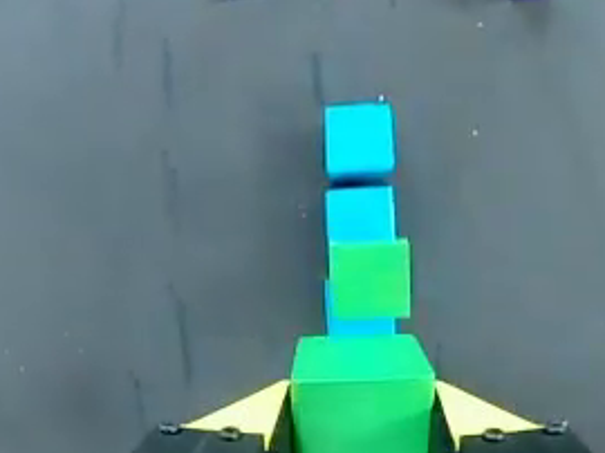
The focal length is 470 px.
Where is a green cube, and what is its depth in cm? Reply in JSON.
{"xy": [366, 272], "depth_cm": 17.7}
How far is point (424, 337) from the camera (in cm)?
23.3
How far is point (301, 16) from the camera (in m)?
0.246
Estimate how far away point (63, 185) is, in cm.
23.3
